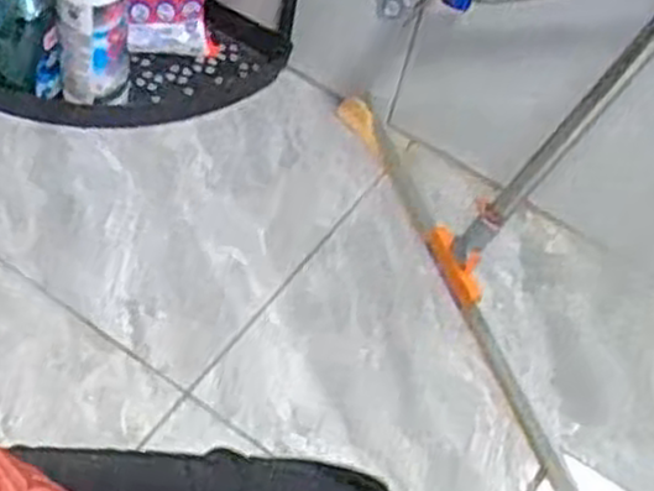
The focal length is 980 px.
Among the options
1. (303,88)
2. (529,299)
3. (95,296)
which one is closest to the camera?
(95,296)

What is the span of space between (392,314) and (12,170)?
369 mm

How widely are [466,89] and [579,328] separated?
0.776 feet

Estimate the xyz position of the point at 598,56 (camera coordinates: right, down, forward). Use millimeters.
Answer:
(212, -149, 798)

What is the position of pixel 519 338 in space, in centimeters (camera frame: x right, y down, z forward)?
(16.2, 7.8, 85.7)

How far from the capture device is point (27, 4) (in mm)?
840

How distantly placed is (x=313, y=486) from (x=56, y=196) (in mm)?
632

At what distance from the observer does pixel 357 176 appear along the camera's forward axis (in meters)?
0.940

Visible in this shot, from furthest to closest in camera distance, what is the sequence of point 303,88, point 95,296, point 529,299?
1. point 303,88
2. point 529,299
3. point 95,296

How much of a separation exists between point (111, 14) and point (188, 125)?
0.141 metres

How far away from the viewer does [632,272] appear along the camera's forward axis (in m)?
0.915

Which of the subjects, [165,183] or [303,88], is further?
[303,88]

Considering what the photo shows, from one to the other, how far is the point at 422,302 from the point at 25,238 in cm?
34.8

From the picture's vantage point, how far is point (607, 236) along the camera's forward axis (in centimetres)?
91.8

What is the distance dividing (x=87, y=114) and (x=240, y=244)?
0.642ft

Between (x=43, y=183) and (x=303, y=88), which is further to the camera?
(x=303, y=88)

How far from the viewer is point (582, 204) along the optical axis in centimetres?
91.6

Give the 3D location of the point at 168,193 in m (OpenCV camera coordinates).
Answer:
(-0.144, -0.047, 0.886)

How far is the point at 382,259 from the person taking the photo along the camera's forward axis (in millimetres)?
877

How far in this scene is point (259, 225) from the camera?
88.9cm

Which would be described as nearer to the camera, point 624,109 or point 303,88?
point 624,109

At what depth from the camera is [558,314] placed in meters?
0.889

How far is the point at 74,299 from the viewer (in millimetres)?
803
